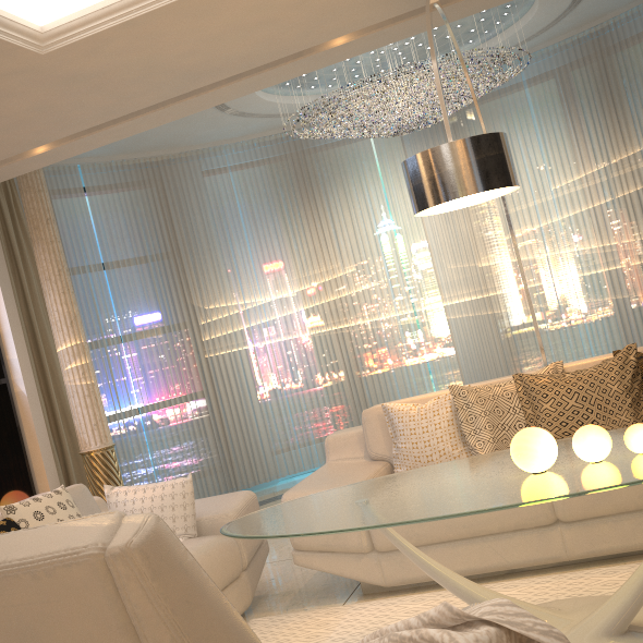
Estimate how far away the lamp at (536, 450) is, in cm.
303.4
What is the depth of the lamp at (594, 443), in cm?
297.2
